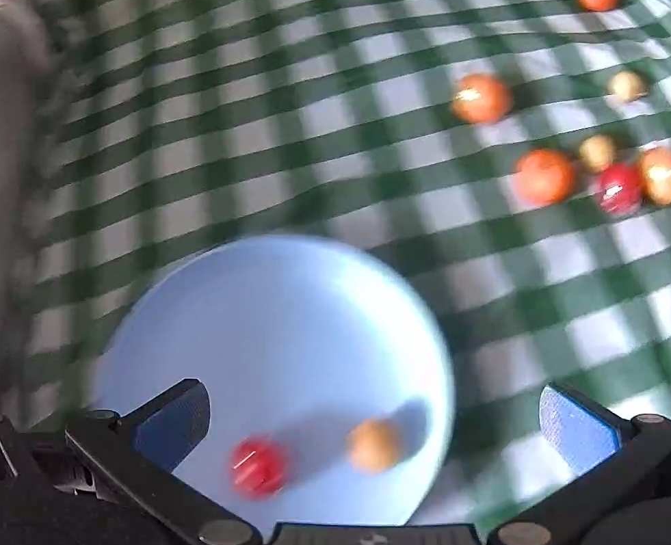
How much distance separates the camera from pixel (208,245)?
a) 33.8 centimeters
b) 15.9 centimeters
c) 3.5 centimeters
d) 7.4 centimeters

a

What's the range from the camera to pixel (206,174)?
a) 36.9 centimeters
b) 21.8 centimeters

a

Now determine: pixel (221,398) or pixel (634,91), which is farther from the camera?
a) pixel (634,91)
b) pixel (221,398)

a

